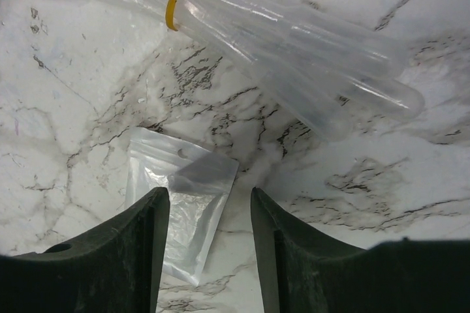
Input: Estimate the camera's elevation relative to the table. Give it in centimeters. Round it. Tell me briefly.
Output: The camera is at 13 cm.
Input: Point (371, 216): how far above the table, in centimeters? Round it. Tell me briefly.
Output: Its height is 0 cm.
